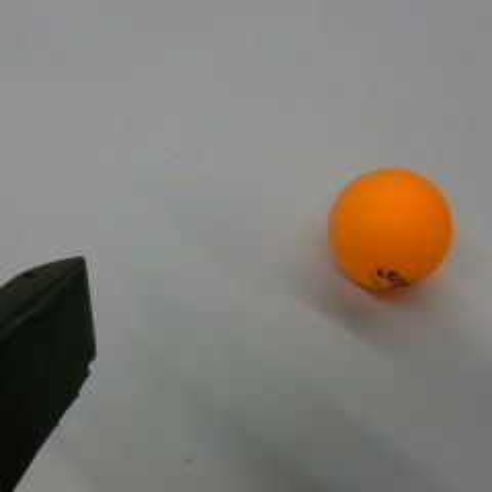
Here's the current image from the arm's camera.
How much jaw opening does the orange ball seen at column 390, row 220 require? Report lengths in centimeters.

Something like 3.8 centimeters.

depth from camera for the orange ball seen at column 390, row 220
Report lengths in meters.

That's 0.130 meters.

